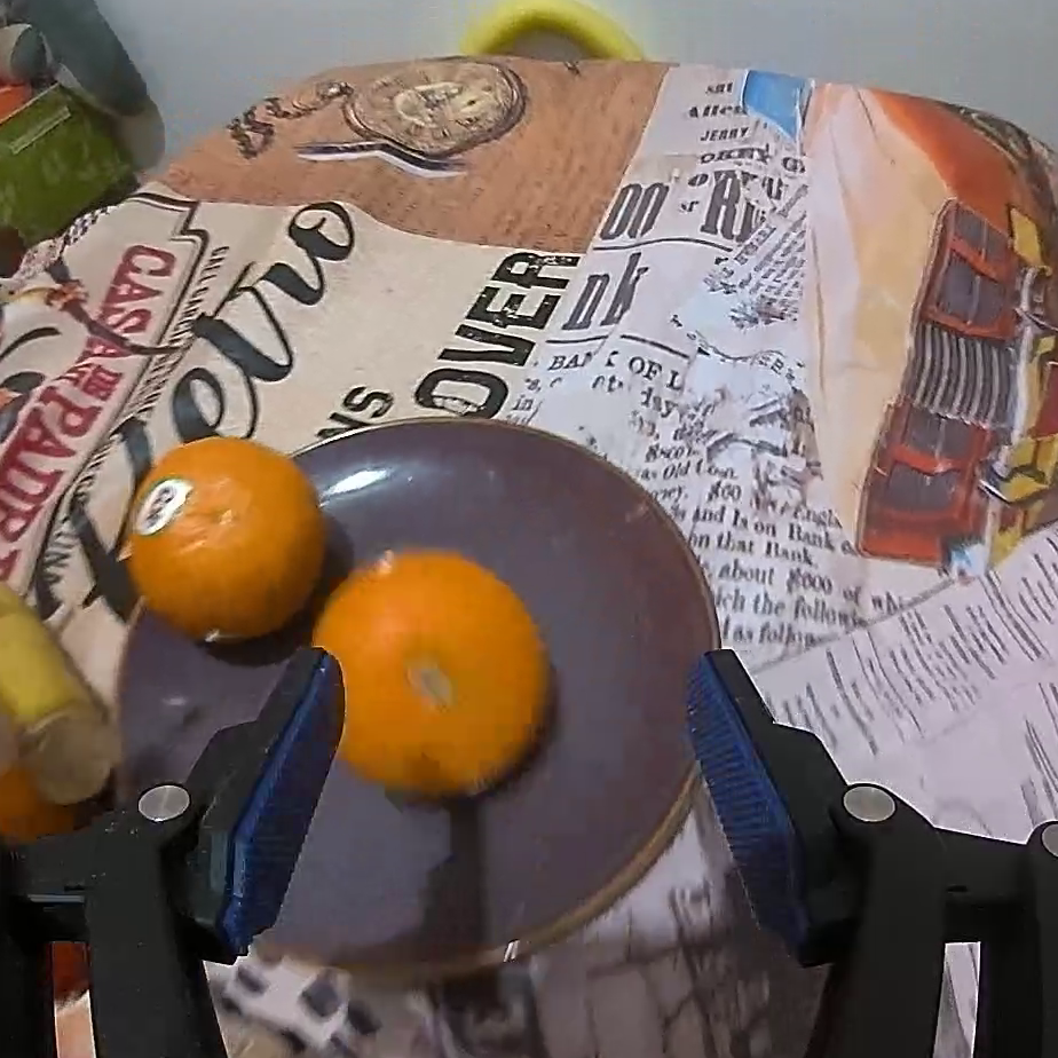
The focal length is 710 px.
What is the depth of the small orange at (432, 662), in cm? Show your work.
Physical size ~ 6.7 cm
Edges: (407, 552), (464, 794)
Size in pixels = sqrt((464 - 407)**2 + (794 - 552)**2) = 249 px
Depth = focal length * physical size / size in pixels = 710 * 6.7 / 249 = 19.1 cm
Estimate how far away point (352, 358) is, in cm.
33.0
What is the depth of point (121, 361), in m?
0.36
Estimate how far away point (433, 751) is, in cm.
17.2
